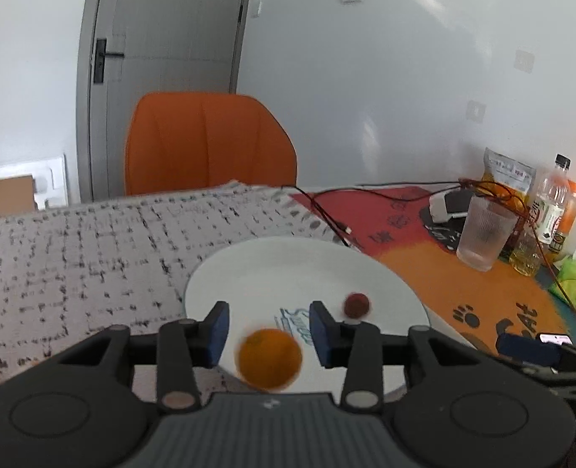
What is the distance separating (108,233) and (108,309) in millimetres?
144

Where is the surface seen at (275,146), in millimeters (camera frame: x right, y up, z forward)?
(-32, 242, 838)

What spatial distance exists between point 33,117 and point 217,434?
1.71 metres

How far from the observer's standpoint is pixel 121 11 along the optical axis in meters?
1.08

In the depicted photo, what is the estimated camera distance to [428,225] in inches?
22.60

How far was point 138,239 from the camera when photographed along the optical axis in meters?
0.35

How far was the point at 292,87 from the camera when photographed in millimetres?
1255

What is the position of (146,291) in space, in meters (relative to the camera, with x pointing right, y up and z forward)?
(-0.133, -0.055, 0.272)

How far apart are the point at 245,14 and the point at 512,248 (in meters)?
1.71

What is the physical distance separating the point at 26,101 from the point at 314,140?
1396mm

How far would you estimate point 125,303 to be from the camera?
0.25 metres

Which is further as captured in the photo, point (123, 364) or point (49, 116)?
point (49, 116)

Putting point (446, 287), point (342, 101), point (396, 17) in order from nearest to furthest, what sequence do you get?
point (446, 287)
point (396, 17)
point (342, 101)

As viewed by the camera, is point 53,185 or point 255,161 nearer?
point 255,161

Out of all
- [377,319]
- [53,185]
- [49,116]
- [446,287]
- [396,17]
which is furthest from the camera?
[53,185]

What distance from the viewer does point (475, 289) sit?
1.274 feet

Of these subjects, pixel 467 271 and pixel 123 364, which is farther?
pixel 467 271

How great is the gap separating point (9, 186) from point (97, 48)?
81.6cm

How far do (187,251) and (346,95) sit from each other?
35.81 inches

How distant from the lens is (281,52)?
1269 mm

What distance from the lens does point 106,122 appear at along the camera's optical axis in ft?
4.33

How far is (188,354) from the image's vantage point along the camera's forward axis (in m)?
0.08

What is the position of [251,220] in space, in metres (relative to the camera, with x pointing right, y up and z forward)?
(-0.052, 0.019, 0.444)
